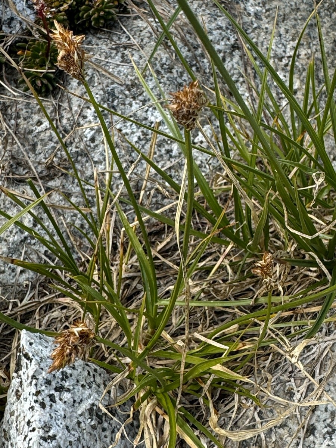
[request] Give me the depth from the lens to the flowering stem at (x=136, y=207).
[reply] 21.4 cm
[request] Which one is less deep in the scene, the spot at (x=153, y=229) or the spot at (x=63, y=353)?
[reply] The spot at (x=63, y=353)
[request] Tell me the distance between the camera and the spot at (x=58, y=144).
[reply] 30.6 cm
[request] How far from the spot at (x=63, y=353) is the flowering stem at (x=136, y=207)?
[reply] 6.3 cm
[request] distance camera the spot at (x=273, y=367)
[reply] 23.5 cm
